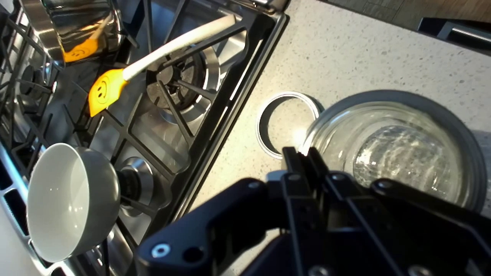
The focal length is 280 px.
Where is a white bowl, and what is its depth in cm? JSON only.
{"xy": [106, 191], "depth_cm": 42.1}
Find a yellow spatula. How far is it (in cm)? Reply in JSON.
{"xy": [107, 92], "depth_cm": 48.5}
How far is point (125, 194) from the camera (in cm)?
49.7
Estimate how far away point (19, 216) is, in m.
0.58
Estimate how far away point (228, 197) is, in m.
0.11
